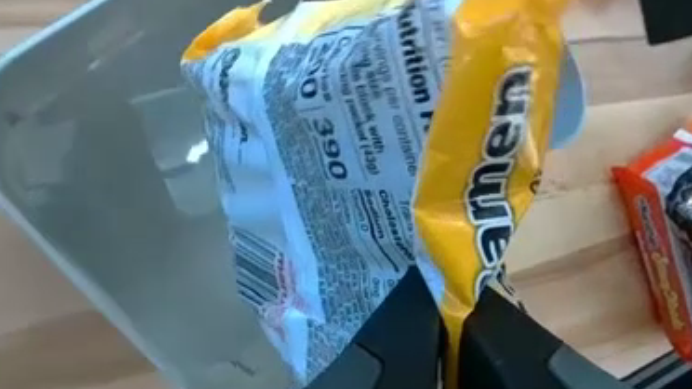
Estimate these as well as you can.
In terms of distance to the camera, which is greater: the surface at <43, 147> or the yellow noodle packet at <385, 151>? The surface at <43, 147>, by depth.
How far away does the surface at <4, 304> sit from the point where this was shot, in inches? Roughly 8.4 inches.
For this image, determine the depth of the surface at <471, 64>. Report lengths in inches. Roughly 3.2 inches from the viewpoint.
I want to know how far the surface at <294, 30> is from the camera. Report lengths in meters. I'd say 0.115 meters.
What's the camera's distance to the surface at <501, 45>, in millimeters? 80 millimeters.
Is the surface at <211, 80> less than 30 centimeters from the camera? Yes.
